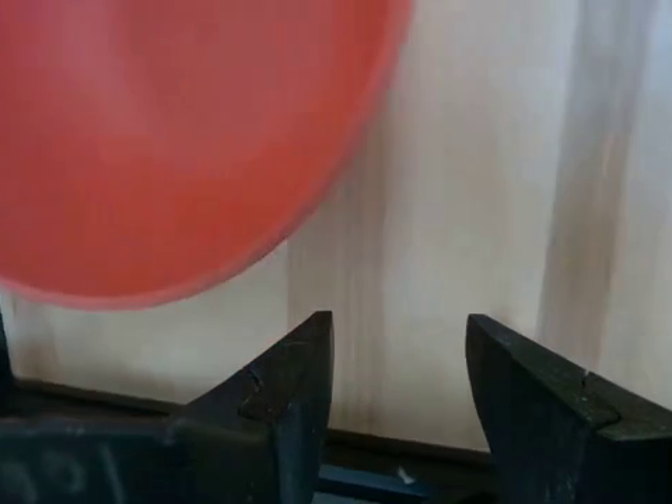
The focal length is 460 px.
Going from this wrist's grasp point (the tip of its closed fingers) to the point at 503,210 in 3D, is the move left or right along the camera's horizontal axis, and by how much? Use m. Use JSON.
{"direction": "right", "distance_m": 0.039}

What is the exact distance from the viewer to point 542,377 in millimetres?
70

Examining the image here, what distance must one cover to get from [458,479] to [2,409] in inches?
7.61

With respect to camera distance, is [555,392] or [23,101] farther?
[23,101]

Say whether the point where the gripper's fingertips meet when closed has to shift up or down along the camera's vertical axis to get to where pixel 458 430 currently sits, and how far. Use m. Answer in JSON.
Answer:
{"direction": "down", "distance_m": 0.048}

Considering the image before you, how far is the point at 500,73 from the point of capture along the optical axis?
137 millimetres

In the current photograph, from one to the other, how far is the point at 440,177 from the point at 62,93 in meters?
0.12

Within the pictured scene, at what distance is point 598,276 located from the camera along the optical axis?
0.468 feet

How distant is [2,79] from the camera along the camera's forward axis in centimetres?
13.8

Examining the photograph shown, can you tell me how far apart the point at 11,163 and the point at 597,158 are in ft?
0.56

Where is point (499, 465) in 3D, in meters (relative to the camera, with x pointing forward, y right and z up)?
(0.087, 0.032, -0.042)

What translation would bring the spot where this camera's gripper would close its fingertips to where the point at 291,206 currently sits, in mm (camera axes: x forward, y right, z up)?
(-19, -25, 28)

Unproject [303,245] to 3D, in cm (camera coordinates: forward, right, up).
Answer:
(16.8, -1.2, 0.2)

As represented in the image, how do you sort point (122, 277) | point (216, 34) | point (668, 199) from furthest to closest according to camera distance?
point (216, 34), point (668, 199), point (122, 277)

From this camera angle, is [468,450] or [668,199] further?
[468,450]

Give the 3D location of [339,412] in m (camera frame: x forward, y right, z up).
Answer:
(0.180, 0.002, -0.064)

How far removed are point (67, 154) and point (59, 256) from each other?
0.143 feet

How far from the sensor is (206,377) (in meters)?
0.19

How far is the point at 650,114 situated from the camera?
12.8cm

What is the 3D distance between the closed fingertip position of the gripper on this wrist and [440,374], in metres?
0.07

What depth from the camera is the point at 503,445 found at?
84mm

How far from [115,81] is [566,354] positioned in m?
0.18

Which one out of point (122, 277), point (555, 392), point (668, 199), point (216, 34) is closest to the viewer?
point (555, 392)

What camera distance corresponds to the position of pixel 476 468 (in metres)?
0.16

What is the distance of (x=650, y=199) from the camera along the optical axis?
5.25 inches

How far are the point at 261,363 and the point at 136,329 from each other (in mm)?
142
